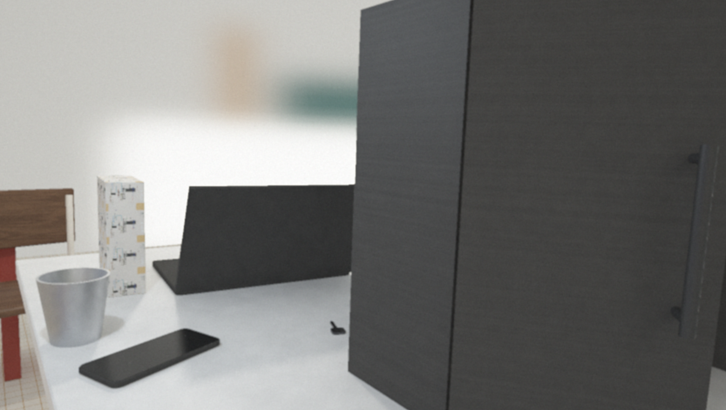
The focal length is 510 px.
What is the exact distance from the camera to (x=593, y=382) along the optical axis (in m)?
0.426

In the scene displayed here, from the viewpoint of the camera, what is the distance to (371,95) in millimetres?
545

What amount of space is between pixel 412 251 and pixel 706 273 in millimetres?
243

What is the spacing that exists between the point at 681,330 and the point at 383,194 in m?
0.288

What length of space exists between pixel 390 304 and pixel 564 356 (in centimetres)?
17.7

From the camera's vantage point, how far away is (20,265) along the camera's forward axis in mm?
1027

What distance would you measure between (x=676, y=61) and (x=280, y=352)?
0.527 metres

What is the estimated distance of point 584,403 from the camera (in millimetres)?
430

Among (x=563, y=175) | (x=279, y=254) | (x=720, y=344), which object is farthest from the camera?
(x=279, y=254)

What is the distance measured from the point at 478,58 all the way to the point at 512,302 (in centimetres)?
21.0

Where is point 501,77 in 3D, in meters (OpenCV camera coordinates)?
(0.115, -0.106, 0.422)

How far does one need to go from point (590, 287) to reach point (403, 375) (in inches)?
8.25

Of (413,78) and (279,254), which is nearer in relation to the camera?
(413,78)

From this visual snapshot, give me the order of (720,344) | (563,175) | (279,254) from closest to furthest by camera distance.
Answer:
(563,175) → (720,344) → (279,254)

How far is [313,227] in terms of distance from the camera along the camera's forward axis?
918mm

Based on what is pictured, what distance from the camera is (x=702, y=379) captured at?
40.2 cm

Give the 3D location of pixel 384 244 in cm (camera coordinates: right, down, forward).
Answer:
(2.3, 4.2, 53.8)

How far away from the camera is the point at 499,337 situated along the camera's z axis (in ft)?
1.458

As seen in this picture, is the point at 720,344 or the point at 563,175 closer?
the point at 563,175

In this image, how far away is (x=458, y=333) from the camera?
0.454 meters

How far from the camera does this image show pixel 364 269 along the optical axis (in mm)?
568

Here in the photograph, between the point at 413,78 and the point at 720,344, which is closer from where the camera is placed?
the point at 413,78

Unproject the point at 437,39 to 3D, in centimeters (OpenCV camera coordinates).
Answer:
(6.9, -15.2, 46.4)
